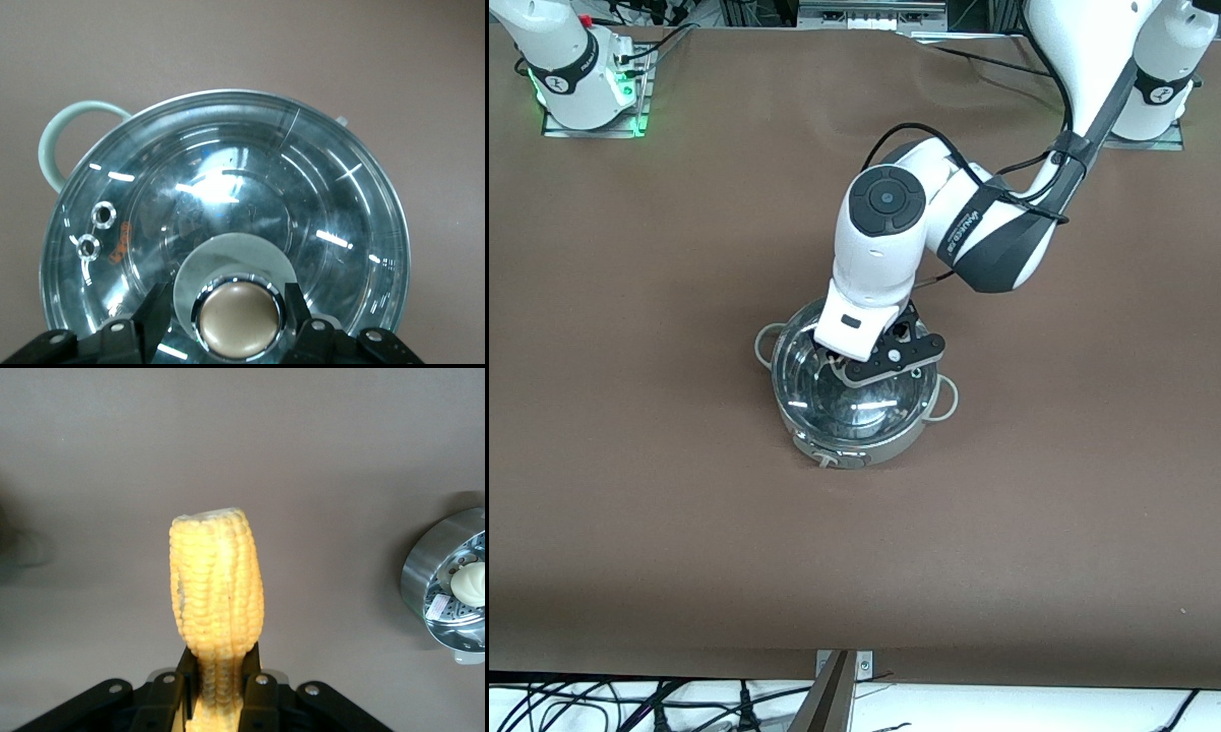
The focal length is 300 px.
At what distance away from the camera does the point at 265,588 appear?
54.0 centimetres

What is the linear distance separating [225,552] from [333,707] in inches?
2.80

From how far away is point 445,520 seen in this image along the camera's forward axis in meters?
0.475

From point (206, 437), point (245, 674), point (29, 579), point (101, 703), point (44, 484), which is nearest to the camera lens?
point (101, 703)

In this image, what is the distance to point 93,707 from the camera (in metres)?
0.100

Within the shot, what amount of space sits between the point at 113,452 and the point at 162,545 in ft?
0.541

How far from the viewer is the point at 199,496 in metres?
0.475

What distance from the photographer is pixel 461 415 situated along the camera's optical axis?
0.427 m

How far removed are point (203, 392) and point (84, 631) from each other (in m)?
0.489

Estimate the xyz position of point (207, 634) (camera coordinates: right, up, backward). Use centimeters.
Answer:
(-1.6, -3.8, -13.4)

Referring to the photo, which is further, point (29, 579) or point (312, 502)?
point (29, 579)

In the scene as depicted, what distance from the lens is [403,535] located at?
0.498m

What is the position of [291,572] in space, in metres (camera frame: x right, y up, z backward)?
(0.088, -0.040, -0.526)

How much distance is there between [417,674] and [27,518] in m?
0.808

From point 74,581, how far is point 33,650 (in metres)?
0.201

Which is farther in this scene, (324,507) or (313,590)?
(313,590)

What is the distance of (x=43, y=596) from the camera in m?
0.550

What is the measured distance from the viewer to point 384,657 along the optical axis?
601 mm

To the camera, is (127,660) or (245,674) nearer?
(245,674)

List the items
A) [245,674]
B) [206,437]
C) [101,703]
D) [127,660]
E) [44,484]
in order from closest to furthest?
[101,703] < [245,674] < [206,437] < [44,484] < [127,660]

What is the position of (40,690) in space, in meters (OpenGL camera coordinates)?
(-0.443, -0.309, -0.643)

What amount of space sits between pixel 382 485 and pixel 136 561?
43.0cm

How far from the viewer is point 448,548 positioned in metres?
0.432
